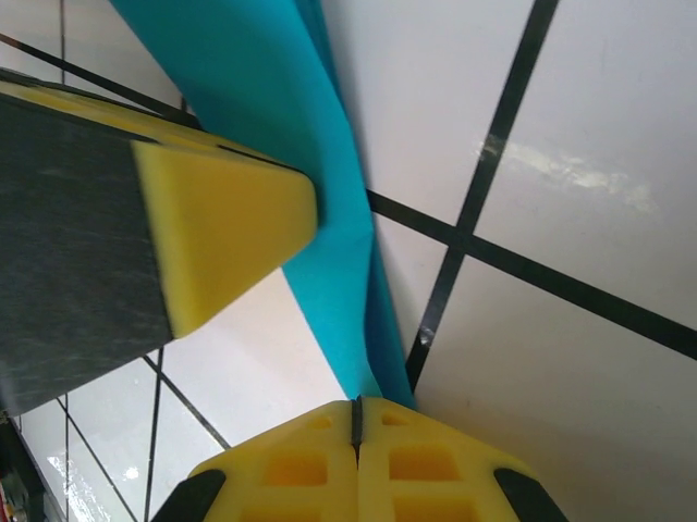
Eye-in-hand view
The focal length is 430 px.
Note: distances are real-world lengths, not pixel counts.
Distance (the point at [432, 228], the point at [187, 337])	10.6 cm
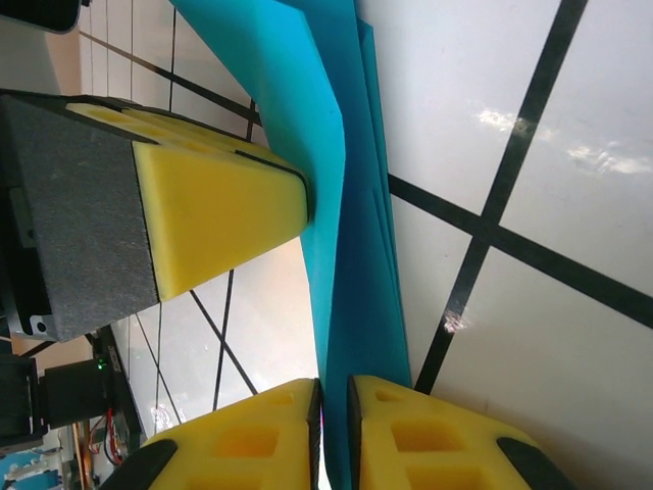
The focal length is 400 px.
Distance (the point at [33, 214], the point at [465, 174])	9.5 cm
